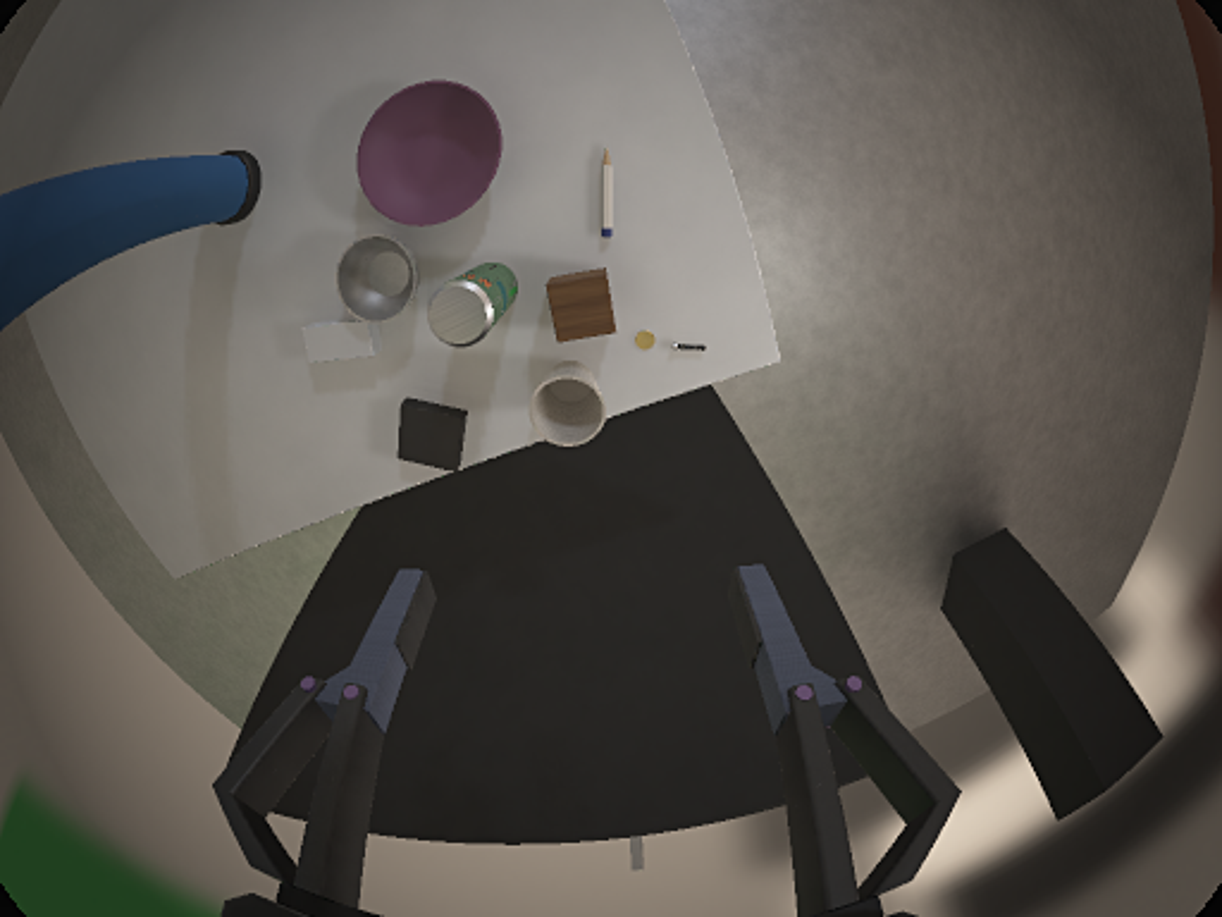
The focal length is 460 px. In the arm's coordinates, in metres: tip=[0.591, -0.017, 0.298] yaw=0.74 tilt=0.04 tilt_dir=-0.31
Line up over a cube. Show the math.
Cube: at (581, 304)
Spot straight below the gripper: (586, 325)
Error right in the picture ≈ -0.004 m
Error up in the picture ≈ 0.033 m
Picture right, in the arm's axes = (cos(yaw), sin(yaw)) = (cos(0.74), sin(0.74)) = (0.738, 0.674)
Picture up, in the arm's axes = (-sin(yaw), cos(yaw)) = (-0.674, 0.738)
Move = error right · picture right + error up · picture up = -0.004 · (0.738, 0.674) + 0.033 · (-0.674, 0.738) = (-0.025, 0.022) m
Target = tip + move = (0.591, -0.017) + (-0.025, 0.022) = (0.566, 0.005) m
Distance to move = √((-0.025)² + 0.022²) = 0.033 m
Lined up to begin with (within 0.02 m)? 0.033 ≥ 0.02, so no
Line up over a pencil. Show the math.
Pencil: at (607, 194)
Spot straight below the gripper: (586, 325)
Error right in the picture ≈ 0.023 m
Error up in the picture ≈ 0.133 m
Picture right, in the arm's axes = (cos(yaw), sin(yaw)) = (cos(0.74), sin(0.74)) = (0.738, 0.674)
Picture up, in the arm's axes = (-sin(yaw), cos(yaw)) = (-0.674, 0.738)
Move = error right · picture right + error up · picture up = 0.023 · (0.738, 0.674) + 0.133 · (-0.674, 0.738) = (-0.073, 0.114) m
Target = tip + move = (0.591, -0.017) + (-0.073, 0.114) = (0.518, 0.097) m
Distance to move = √((-0.073)² + 0.114²) = 0.135 m
Lined up to begin with (within 0.02 m)? 0.135 ≥ 0.02, so no
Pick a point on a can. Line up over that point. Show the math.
Can: at (471, 304)
Spot straight below the gripper: (586, 325)
Error right in the picture ≈ -0.083 m
Error up in the picture ≈ 0.053 m
Picture right, in the arm's axes = (cos(yaw), sin(yaw)) = (cos(0.74), sin(0.74)) = (0.738, 0.674)
Picture up, in the arm's axes = (-sin(yaw), cos(yaw)) = (-0.674, 0.738)
Move = error right · picture right + error up · picture up = -0.083 · (0.738, 0.674) + 0.053 · (-0.674, 0.738) = (-0.097, -0.017) m
Target = tip + move = (0.591, -0.017) + (-0.097, -0.017) = (0.494, -0.034) m
Distance to move = √((-0.097)² + (-0.017)²) = 0.098 m
Lined up to begin with (within 0.02 m)? 0.098 ≥ 0.02, so no
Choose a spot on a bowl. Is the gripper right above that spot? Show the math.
Bowl: at (378, 278)
Spot straight below the gripper: (586, 325)
Error right in the picture ≈ -0.219 m
Error up in the picture ≈ 0.069 m
Picture right, in the arm's axes = (cos(yaw), sin(yaw)) = (cos(0.74), sin(0.74)) = (0.738, 0.674)
Picture up, in the arm's axes = (-sin(yaw), cos(yaw)) = (-0.674, 0.738)
Move = error right · picture right + error up · picture up = -0.219 · (0.738, 0.674) + 0.069 · (-0.674, 0.738) = (-0.208, -0.097) m
Target = tip + move = (0.591, -0.017) + (-0.208, -0.097) = (0.383, -0.114) m
Distance to move = √((-0.208)² + (-0.097)²) = 0.230 m
Lined up (within 0.02 m)? 0.230 ≥ 0.02, so no
